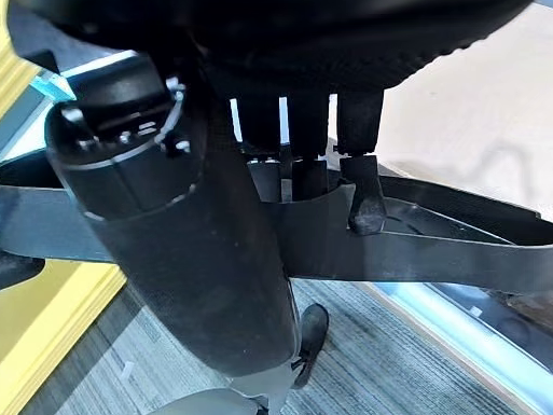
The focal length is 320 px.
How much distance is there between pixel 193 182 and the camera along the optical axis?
0.210 feet

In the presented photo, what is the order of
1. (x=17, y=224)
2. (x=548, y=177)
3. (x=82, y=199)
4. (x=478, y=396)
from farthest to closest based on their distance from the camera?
1. (x=478, y=396)
2. (x=548, y=177)
3. (x=17, y=224)
4. (x=82, y=199)

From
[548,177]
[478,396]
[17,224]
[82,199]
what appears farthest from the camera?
[478,396]

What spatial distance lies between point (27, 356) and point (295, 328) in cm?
90.7

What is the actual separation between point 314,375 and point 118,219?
76.9 centimetres

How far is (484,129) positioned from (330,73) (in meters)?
0.406

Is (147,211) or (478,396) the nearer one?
(147,211)

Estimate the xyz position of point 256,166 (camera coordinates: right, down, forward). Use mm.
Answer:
(-8, -16, 122)

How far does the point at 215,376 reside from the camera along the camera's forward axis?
803 millimetres

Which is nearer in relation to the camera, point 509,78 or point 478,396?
point 509,78

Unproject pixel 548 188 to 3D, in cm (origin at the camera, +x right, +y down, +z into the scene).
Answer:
(28.6, -2.1, 34.8)

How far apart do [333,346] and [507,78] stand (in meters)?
0.595

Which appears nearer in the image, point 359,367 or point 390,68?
point 390,68

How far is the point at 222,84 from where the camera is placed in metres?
0.072

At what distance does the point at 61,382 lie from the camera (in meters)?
0.948

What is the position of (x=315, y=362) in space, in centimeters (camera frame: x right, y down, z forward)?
(8.5, 35.0, 73.3)

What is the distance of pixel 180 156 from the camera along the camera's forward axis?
6.1cm

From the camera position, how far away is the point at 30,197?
0.108m

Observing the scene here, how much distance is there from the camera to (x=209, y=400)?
0.383 m

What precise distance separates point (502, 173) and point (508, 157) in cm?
1.9

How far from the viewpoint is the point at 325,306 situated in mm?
772

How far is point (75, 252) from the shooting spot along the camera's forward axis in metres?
0.115
